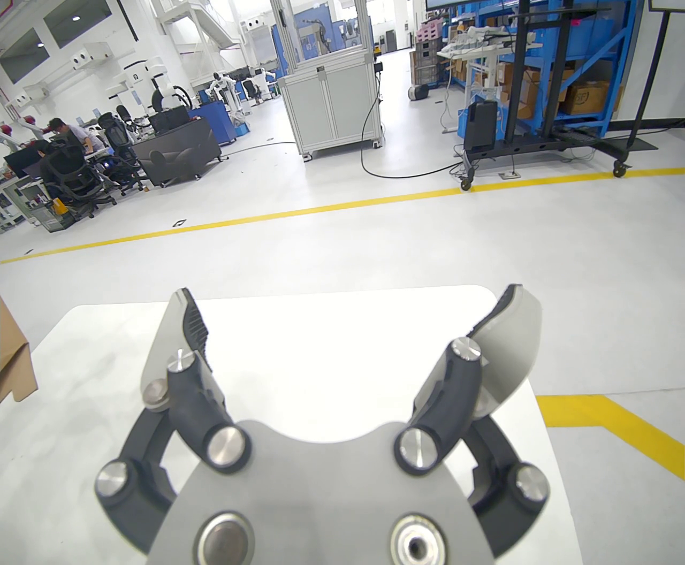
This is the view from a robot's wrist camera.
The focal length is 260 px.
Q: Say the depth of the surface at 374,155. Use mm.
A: 2657 mm
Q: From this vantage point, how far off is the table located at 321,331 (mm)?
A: 429 mm
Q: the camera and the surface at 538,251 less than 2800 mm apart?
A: Yep
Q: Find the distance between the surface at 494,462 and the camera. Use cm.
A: 7.1 cm
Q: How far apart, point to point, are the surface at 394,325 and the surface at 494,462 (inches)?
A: 13.4 in
